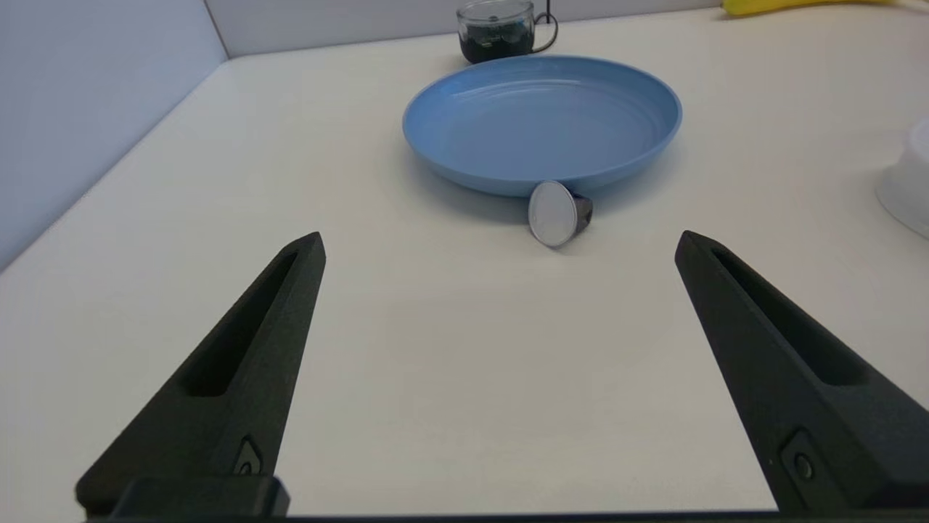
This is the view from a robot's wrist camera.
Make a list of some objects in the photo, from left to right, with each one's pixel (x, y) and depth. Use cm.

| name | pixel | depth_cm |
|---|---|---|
| glass mug | [488, 30] | 44.2 |
| blue plate | [509, 126] | 37.6 |

